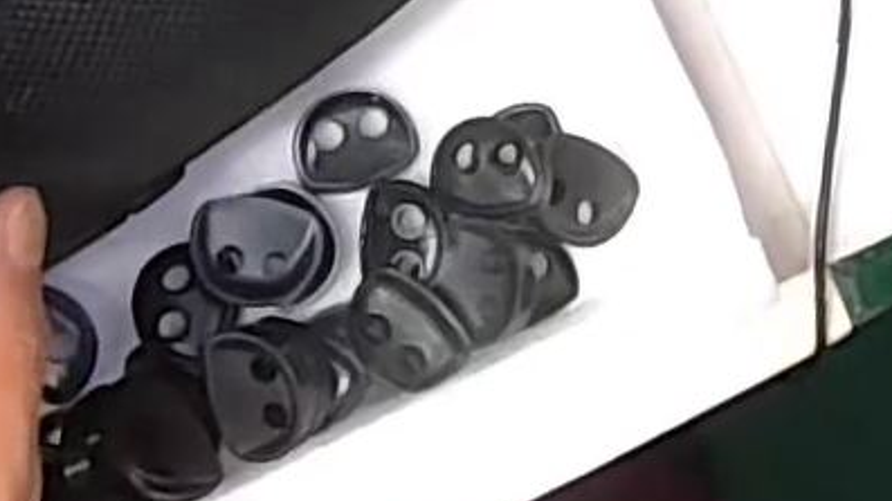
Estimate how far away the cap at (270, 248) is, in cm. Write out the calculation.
Edges: (189, 246), (334, 246)
Physical span ≈ 4.1 cm
Apparent span = 334 - 189 = 145 px
Focal length ≈ 1360 px
Depth = focal length × physical span / apparent span = 1360 × 4.1 / 145 = 38.5 cm
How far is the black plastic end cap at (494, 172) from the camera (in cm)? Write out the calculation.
Edges: (432, 166), (545, 166)
Physical span ≈ 3.2 cm
Apparent span = 545 - 432 = 113 px
Depth = focal length × physical span / apparent span = 1360 × 3.2 / 113 = 38.5 cm
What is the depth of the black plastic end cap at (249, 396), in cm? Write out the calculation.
Edges: (255, 332), (255, 463)
Physical span ≈ 3.6 cm
Apparent span = 463 - 332 = 131 px
Depth = focal length × physical span / apparent span = 1360 × 3.6 / 131 = 37.4 cm
